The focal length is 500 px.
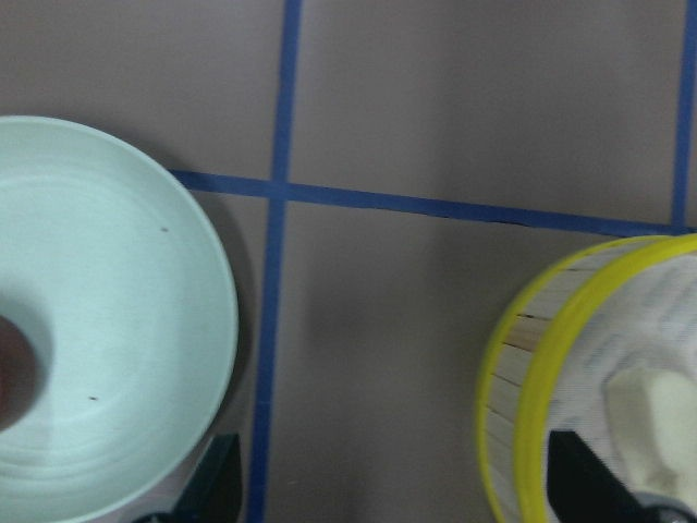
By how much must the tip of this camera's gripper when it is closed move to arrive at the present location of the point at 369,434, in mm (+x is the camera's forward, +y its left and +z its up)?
(123, 3, -39)

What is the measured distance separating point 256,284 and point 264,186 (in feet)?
0.18

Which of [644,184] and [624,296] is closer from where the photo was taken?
[624,296]

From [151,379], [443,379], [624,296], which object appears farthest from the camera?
[443,379]

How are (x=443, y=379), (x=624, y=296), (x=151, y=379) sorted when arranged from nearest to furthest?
(x=624, y=296), (x=151, y=379), (x=443, y=379)

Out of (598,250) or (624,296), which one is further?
(598,250)

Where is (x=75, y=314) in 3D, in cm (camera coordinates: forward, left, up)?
(26.7, 14.7, -2.8)

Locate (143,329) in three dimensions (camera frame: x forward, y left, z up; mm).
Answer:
(270, 112, -37)

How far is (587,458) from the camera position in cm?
12.8

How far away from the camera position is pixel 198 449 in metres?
0.27

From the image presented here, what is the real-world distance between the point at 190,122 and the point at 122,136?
3.7 centimetres

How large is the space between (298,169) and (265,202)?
0.088ft

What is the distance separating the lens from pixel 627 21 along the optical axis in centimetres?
31.2

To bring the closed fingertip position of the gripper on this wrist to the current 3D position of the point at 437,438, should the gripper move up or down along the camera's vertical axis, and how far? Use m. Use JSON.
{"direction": "down", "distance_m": 0.043}

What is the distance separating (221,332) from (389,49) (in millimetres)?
187

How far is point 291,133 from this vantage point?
286 mm

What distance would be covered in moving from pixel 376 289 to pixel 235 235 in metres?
0.08

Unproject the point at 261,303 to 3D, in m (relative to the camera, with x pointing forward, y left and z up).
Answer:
(0.279, 0.051, -0.024)

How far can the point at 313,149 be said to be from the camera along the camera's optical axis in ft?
0.94

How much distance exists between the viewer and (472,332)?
0.29 meters

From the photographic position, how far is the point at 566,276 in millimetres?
278

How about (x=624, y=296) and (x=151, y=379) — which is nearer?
(x=624, y=296)

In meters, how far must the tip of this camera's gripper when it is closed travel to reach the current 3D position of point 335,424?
0.13

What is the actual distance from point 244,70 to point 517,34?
0.16m

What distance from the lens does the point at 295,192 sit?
285 mm

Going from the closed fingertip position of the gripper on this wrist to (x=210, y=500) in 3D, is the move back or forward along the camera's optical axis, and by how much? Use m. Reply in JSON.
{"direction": "back", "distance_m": 0.044}

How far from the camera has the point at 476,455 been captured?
289 mm
